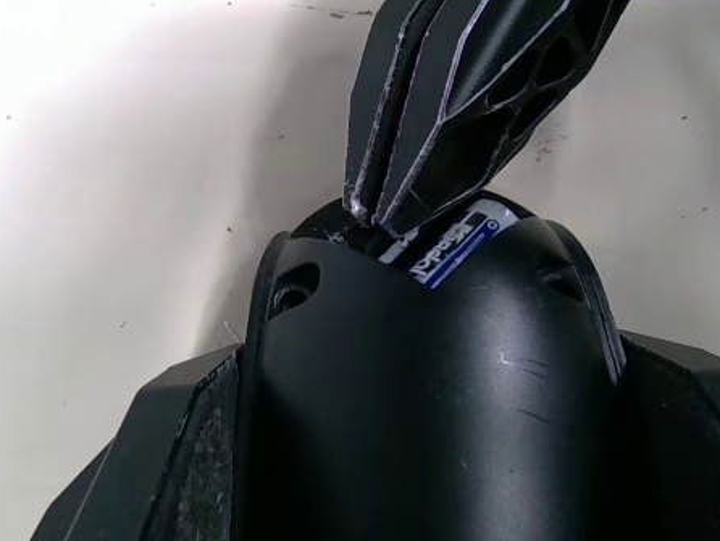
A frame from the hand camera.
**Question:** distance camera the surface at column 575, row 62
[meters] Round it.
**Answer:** The camera is 0.10 m from the surface at column 575, row 62.

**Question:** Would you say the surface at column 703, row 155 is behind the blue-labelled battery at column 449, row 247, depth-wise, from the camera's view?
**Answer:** Yep.

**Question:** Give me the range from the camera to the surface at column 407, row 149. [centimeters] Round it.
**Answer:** The camera is 9 cm from the surface at column 407, row 149.

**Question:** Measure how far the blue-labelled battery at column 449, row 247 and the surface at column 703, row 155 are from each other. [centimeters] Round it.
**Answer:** Best guess: 9 cm.

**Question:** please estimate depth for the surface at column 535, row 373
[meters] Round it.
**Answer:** Around 0.09 m.

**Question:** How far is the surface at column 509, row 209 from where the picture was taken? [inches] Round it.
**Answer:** Roughly 4 in from the viewpoint.

